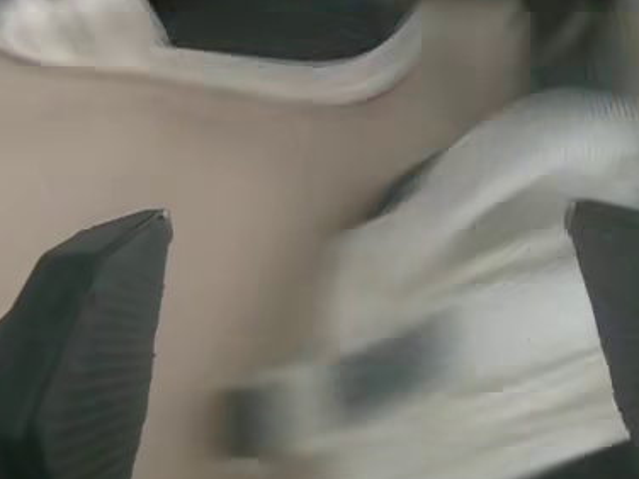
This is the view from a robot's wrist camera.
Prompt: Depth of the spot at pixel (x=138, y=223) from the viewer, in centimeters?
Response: The spot at pixel (x=138, y=223) lies at roughly 9.4 cm from the camera.

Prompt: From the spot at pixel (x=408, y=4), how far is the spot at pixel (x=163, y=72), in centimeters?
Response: Going straight from the spot at pixel (x=408, y=4) to the spot at pixel (x=163, y=72) covers 11.8 cm.

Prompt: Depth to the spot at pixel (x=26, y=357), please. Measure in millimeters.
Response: The range from the camera to the spot at pixel (x=26, y=357) is 64 mm.

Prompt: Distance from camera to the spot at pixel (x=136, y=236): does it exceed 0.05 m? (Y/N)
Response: Y

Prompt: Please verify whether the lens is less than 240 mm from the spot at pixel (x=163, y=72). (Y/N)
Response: N

